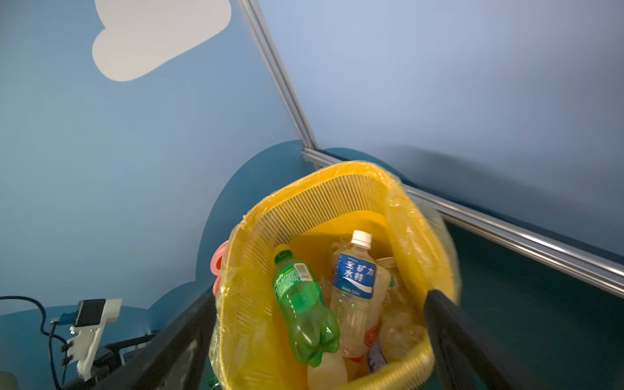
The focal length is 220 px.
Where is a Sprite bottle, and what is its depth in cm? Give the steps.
Location: (301, 304)
Endpoints: (281, 314), (324, 301)
Apparent size = √((324 − 281)² + (314 − 301)²) = 45 px
True size ≈ 5.8 cm
Depth = focal length × true size / apparent size = 220 × 5.8 / 45 = 28.4 cm
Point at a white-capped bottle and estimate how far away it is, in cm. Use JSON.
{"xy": [354, 280], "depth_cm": 32.8}
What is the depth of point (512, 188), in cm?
38.1
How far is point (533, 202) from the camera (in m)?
0.369
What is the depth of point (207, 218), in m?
0.634
